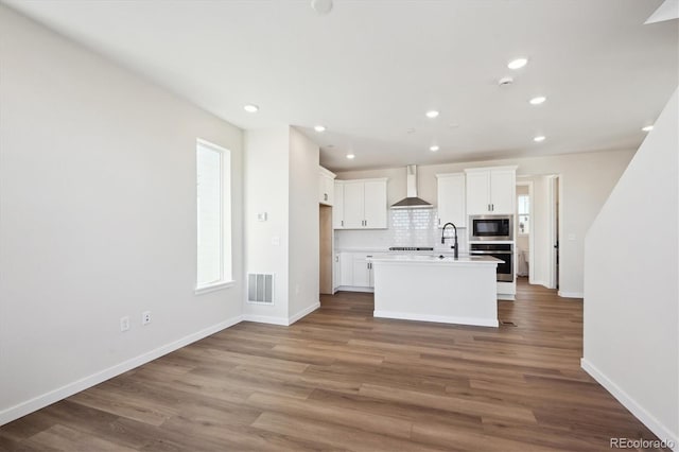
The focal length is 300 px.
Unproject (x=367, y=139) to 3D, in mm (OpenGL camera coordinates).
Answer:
(452, 1391, -4797)

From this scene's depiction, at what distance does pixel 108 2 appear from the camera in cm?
194

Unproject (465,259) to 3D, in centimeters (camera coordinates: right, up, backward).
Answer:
(181, -48, -429)

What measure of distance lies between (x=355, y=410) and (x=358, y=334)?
1622 mm

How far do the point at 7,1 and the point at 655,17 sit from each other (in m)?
4.16

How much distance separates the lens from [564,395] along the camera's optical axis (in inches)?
90.0

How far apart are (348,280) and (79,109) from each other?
207 inches

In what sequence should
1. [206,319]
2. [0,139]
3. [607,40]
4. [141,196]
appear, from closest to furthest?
[0,139], [607,40], [141,196], [206,319]

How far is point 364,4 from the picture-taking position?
1952 millimetres

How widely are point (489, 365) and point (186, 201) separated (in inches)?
142

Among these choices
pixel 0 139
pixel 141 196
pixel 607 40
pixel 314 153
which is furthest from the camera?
pixel 314 153

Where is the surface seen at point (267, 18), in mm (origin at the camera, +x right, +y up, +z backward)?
(-502, 1453, -2090)

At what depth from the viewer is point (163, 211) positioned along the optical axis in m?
3.12

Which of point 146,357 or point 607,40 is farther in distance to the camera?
point 146,357

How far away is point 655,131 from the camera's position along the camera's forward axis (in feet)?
6.11

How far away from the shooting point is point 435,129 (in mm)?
4363

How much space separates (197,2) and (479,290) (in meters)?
4.26

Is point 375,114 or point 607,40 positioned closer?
point 607,40

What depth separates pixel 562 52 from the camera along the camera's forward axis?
8.09 ft

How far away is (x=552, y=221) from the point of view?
6543 millimetres

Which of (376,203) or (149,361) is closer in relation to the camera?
(149,361)

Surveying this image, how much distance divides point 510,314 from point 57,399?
5.32 meters

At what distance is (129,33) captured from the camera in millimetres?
2242
